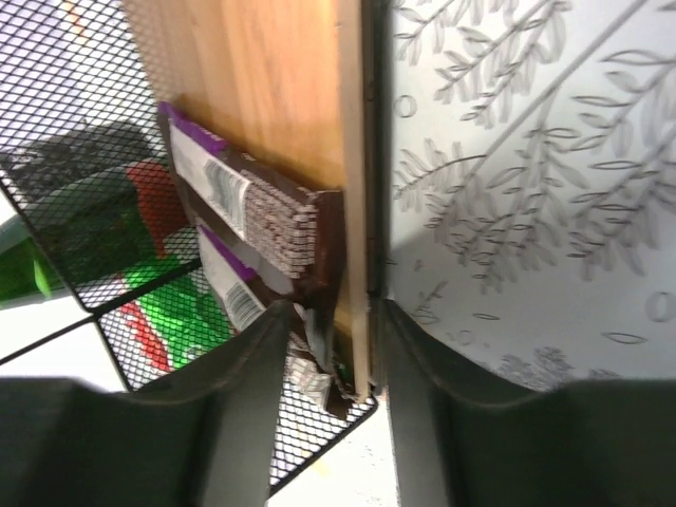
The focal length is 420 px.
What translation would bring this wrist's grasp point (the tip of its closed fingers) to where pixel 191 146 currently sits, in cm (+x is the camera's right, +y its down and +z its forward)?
(-5.7, -6.4, 1.6)

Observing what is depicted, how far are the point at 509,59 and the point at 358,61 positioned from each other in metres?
0.035

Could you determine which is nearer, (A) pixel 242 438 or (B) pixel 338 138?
(A) pixel 242 438

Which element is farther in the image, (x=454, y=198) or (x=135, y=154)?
(x=135, y=154)

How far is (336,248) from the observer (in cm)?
12.6

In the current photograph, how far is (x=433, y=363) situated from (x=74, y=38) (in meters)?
0.419

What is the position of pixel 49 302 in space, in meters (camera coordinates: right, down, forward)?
(-0.175, 0.027, 0.249)

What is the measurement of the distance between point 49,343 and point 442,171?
0.252 m

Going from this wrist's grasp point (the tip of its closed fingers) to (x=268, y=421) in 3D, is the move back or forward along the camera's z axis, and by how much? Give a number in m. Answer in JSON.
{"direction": "back", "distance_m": 0.040}

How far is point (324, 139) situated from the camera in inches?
4.57

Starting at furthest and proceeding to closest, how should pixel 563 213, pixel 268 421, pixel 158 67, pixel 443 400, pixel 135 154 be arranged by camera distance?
pixel 135 154, pixel 158 67, pixel 268 421, pixel 563 213, pixel 443 400

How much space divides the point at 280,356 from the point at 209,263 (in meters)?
0.100

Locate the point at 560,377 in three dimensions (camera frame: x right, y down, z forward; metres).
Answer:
(0.060, 0.032, 0.111)

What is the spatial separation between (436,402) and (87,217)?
253mm

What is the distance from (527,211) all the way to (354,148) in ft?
0.154

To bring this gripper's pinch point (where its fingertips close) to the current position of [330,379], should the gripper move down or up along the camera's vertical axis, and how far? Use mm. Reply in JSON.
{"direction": "down", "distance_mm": 33}

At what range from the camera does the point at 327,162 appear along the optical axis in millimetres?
120

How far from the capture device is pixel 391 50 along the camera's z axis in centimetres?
10.2

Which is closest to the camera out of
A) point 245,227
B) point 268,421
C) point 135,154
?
point 268,421

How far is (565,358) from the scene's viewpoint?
0.106m

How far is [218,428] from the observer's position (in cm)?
6.5

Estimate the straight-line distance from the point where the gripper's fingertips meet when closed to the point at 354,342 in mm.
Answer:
20

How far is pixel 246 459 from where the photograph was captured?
3.34 inches

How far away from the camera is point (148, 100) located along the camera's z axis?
0.918 ft

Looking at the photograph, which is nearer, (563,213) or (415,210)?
(563,213)

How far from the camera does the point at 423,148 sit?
0.361 feet

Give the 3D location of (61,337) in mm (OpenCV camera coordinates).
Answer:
(-167, 48, 247)
